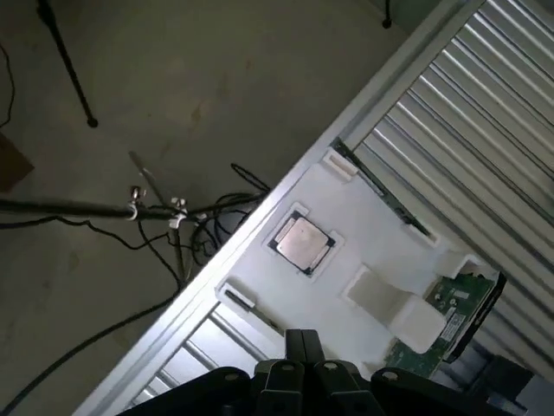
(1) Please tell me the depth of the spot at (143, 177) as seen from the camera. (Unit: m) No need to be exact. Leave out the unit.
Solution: 1.21
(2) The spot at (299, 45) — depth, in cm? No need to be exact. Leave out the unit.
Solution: 126
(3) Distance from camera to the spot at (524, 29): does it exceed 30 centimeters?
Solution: Yes
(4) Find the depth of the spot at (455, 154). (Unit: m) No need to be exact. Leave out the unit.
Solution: 0.37
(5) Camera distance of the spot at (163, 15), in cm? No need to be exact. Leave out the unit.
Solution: 125
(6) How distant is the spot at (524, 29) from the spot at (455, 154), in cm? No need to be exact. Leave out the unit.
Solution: 16
